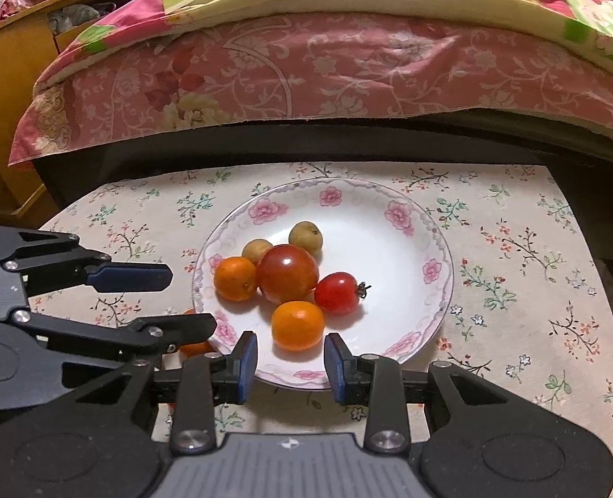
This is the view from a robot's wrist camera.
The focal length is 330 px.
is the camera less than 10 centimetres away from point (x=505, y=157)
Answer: nope
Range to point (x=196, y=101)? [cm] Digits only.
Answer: 33.4
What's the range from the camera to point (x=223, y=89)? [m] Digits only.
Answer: 0.325
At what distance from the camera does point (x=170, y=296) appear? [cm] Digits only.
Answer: 26.4
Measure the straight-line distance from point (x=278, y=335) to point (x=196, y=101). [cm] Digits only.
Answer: 27.8
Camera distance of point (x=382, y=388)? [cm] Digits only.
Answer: 8.3
